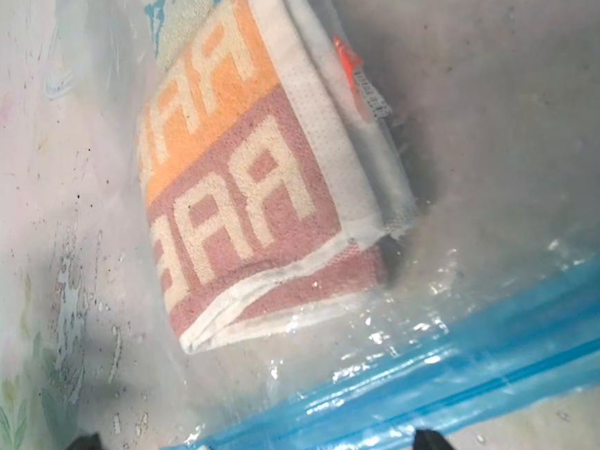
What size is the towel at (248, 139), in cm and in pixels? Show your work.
Actual span ≈ 13.8 cm
Edges: (205, 19), (314, 322)
Span in pixels = sqrt((314 - 205)^2 + (322 - 19)^2) = 322 px
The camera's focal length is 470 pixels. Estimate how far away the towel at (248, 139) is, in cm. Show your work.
Distance from the camera = focal length * actual span / span in pixels = 470 * 13.8 / 322 = 20.1 cm
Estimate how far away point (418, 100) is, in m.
0.181
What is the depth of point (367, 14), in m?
0.200
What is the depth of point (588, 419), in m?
0.137
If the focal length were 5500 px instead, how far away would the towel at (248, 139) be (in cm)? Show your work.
Distance from the camera = focal length * actual span / span in pixels = 5500 * 13.8 / 322 = 235.7 cm
